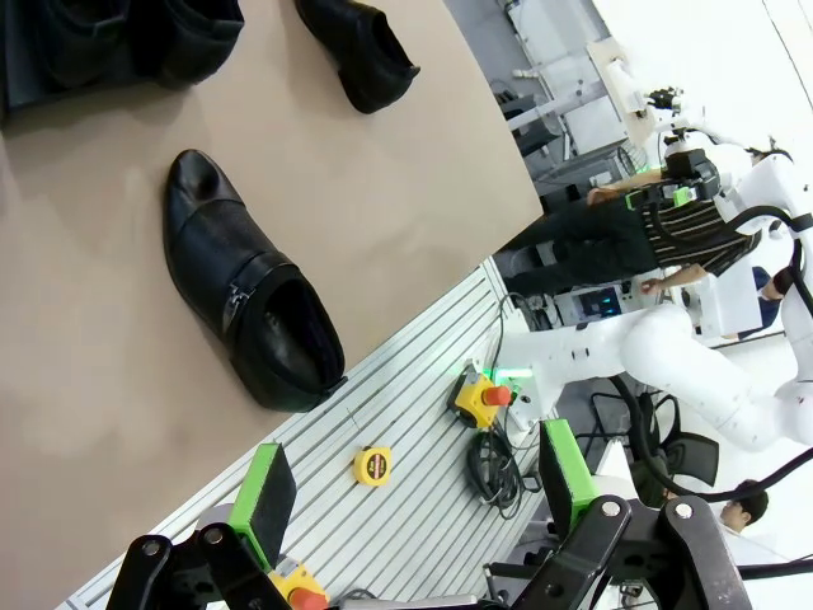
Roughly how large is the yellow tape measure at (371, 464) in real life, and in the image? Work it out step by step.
Physical size ≈ 6.1 cm
Opposite edges: (371, 446), (371, 486)
Apparent size = 486 - 446 = 40 px
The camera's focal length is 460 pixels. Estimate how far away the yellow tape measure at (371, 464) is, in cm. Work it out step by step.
Depth = focal length × physical size / apparent size = 460 × 6.1 / 40 = 70.2 cm
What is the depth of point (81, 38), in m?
0.220
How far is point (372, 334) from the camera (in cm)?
56.4
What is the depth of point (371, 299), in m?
0.573
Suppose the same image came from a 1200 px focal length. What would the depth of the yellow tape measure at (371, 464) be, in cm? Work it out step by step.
Depth = focal length × physical size / apparent size = 1200 × 6.1 / 40 = 183.0 cm
